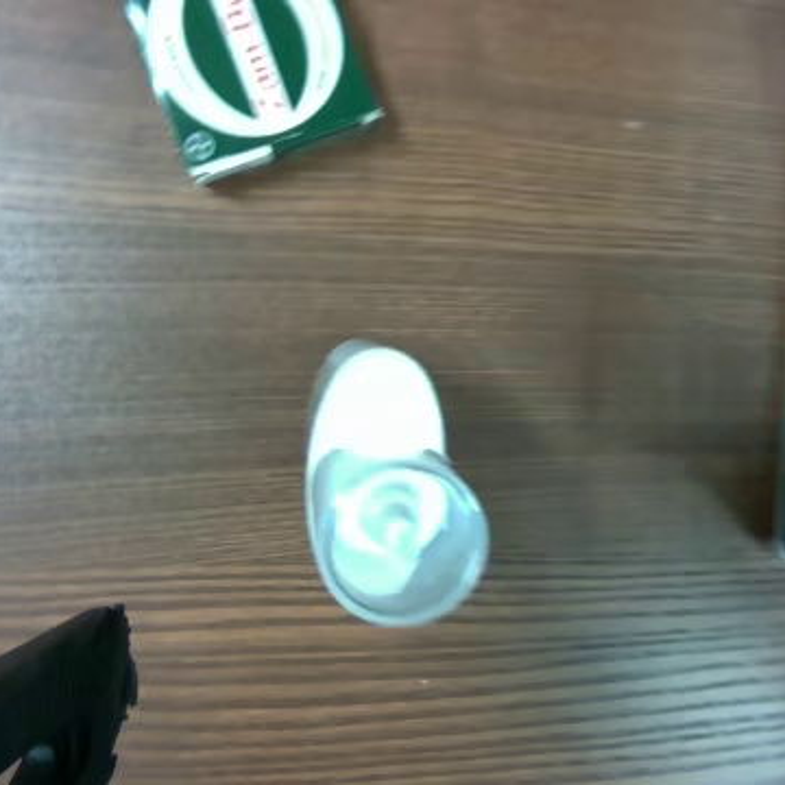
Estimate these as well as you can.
### If the goal is to move the gripper toward the green box @ [260, 83], is the correct sideways direction left or right?
left

### With this view, which vertical direction should the gripper go to avoid bumping into the green box @ [260, 83]?
down

